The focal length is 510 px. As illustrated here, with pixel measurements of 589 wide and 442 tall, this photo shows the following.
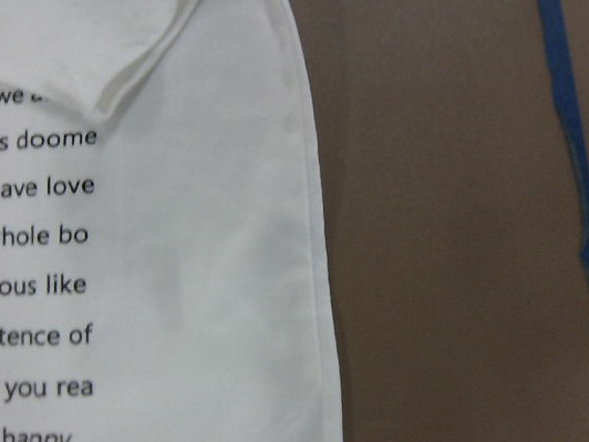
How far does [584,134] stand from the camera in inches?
8.17

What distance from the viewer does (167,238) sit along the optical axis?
0.221 metres

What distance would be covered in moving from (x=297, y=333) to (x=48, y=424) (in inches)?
4.47

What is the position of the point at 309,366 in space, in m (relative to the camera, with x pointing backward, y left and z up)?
(-0.209, -0.006, -0.059)

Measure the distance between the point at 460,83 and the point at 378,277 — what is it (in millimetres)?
89

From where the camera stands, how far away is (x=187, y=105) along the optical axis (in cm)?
22.5

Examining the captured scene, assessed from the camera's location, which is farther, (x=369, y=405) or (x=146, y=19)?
(x=146, y=19)

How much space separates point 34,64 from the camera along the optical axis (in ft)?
0.762

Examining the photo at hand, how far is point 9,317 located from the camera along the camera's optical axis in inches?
8.87

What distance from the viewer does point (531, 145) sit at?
0.686 ft

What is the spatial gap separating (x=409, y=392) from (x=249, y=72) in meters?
0.150

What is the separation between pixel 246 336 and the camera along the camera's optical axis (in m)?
0.213

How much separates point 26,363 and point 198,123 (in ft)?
0.420

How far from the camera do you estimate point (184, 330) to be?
0.709ft

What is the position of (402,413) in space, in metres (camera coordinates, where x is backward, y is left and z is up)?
(-0.205, -0.043, -0.077)

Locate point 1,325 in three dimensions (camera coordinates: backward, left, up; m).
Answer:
(-0.225, 0.128, -0.046)

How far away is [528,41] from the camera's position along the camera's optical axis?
214 millimetres

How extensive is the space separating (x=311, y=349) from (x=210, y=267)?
0.177ft

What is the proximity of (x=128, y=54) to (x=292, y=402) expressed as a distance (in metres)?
0.166

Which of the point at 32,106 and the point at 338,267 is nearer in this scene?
the point at 338,267
